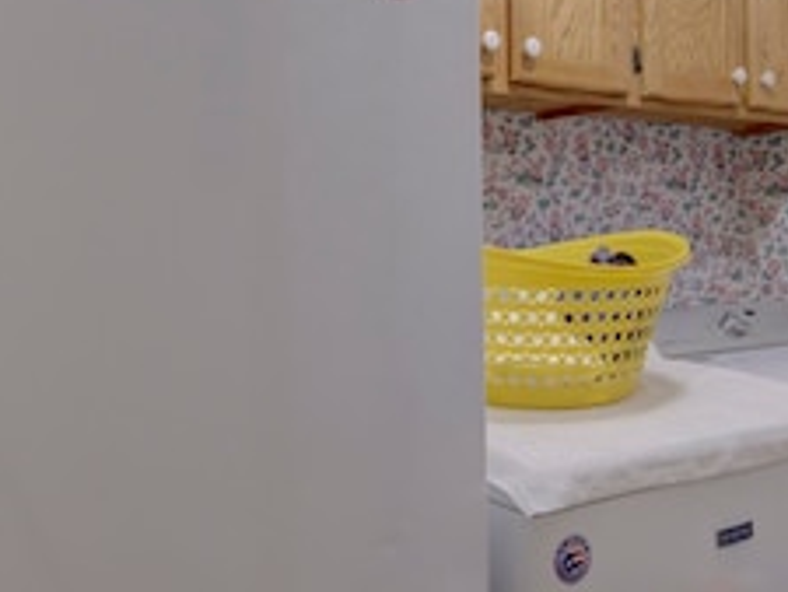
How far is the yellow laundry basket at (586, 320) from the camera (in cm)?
133.6
